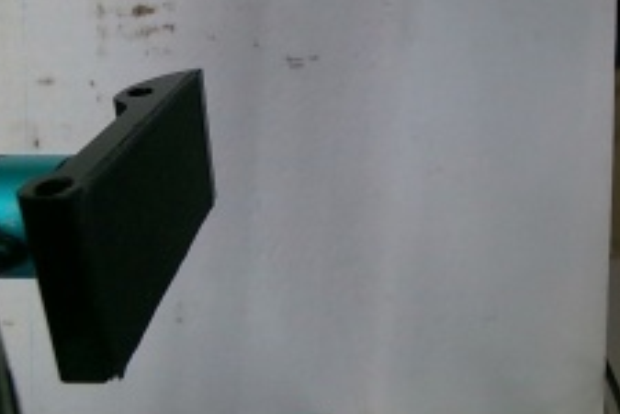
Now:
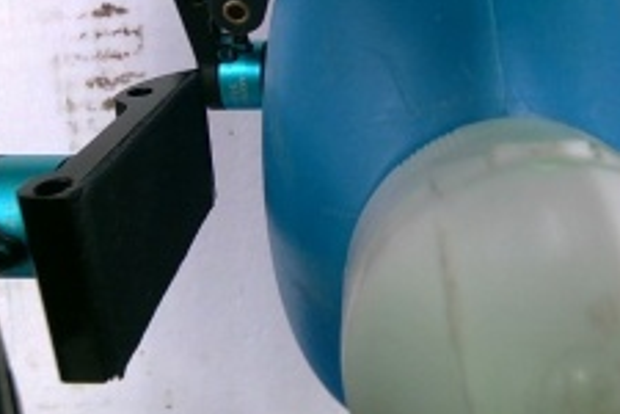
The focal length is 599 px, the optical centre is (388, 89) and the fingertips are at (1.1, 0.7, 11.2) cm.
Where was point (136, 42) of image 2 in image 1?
out of view
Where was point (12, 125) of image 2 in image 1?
[44, 27]
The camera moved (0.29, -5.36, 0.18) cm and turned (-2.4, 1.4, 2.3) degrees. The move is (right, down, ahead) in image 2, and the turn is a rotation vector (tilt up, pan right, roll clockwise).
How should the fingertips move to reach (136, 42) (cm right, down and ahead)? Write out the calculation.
Same point in image 1: out of view, so can't triangulate
Depth by eye ≈ 28.8 cm
Right of the camera = (x - centre x) * depth / focal length = (136 - 388) * 28.8 / 599 = -12.1 cm
Down from the camera = (y - centre y) * depth / focal length = (42 - 89) * 28.8 / 599 = -2.3 cm
Offset = (right, down, depth) - fingertips = (-12.1, -2.3, 28.8) - (1.1, 0.7, 11.2) = (-13.2, -3.0, 17.6) cm
Between the fingers? no
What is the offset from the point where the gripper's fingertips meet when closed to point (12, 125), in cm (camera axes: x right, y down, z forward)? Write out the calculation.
Same point in image 1: (44, 27)
Lens distortion: small
Without the rotation = (44, 27) rotated by (2.4, -1.4, -2.3) degrees = (20, 15)
Disparity in y = 15 - 125 = -110 px
Pixels from centre = 15 - 89 = -74 px
Depth = (focal length * move down - pixels from centre * move ahead) / disparity = (599 * (-5.36) - (-74) * 0.18) / (-110) = (-3210.64 - (-13.32)) / (-110) = -3197.32 / (-110) = 29.1 cm
Right of the camera ≈ -18.5 cm
Down from the camera ≈ 1.8 cm
Offset = (right, down, depth) - fingertips = (-18.5, 1.8, 29.1) - (1.1, 0.7, 11.2) = (-19.6, 1.1, 17.9) cm
Between the fingers? no
